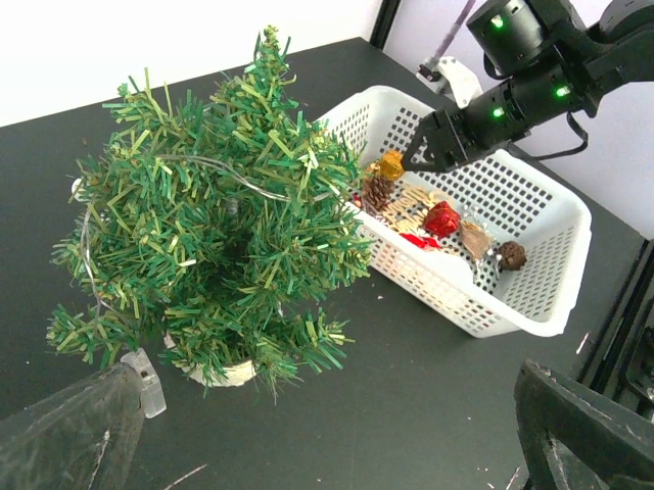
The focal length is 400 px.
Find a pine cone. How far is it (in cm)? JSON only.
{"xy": [378, 188], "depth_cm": 55.8}
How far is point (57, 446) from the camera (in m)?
0.067
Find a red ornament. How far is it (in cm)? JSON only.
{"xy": [441, 219], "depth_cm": 55.1}
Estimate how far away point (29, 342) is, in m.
0.364
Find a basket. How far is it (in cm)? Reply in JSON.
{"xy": [527, 208], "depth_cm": 56.7}
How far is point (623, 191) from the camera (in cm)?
72.9
